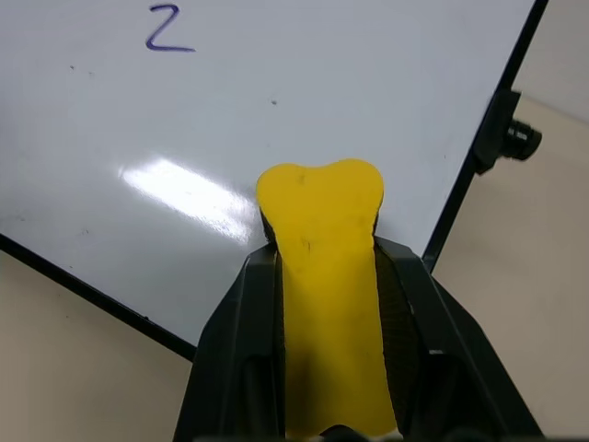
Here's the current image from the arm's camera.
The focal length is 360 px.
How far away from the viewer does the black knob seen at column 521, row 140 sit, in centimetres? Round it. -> I'd estimate 13 centimetres.
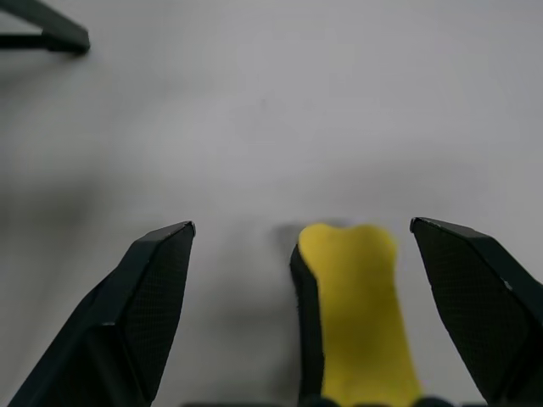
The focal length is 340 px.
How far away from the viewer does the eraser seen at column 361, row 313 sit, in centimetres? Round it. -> I'd estimate 11 centimetres.
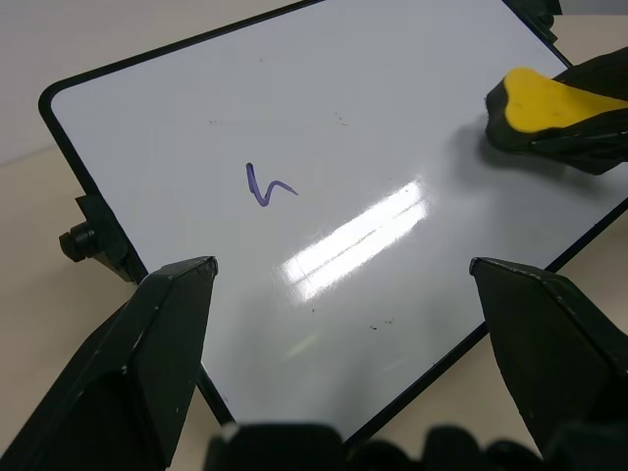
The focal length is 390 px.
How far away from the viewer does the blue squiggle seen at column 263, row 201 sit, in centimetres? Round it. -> I'd estimate 17 centimetres.
